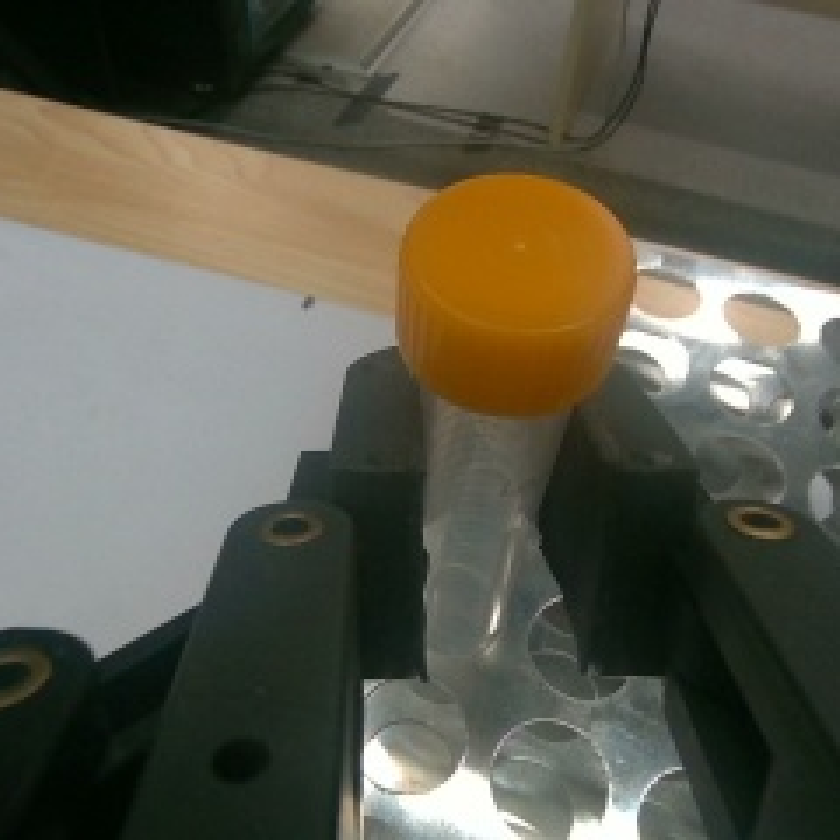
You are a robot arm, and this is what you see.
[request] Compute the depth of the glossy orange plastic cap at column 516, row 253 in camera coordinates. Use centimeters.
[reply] 6.2 cm
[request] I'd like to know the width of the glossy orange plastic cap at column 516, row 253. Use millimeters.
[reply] 18 mm
